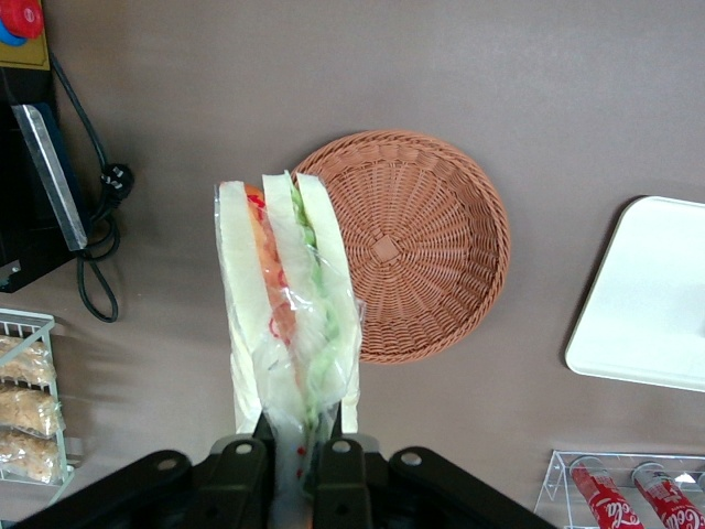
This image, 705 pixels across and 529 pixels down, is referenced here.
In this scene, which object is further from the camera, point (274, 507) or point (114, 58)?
point (114, 58)

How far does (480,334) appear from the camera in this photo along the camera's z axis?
61.0 centimetres

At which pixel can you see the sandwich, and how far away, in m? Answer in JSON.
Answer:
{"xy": [289, 314], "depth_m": 0.139}

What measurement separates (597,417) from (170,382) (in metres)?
0.667

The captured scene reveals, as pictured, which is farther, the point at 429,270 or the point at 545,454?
the point at 545,454

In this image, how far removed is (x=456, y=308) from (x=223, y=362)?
13.92 inches

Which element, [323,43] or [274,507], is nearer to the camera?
[274,507]

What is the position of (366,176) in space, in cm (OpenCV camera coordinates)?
(1.3, -11.2, 51.2)

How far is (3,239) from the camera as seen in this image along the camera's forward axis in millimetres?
447

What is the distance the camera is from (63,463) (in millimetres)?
689

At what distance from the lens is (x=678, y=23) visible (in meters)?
0.454

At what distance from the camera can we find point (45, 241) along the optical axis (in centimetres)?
50.7

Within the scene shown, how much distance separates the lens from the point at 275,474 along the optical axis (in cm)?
12.8

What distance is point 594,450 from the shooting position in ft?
2.256

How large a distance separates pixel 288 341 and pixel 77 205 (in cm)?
48.0

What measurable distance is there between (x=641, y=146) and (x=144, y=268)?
650 millimetres

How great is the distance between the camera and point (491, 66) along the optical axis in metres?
0.474

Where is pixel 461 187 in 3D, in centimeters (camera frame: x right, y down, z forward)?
(12.5, -9.7, 50.4)
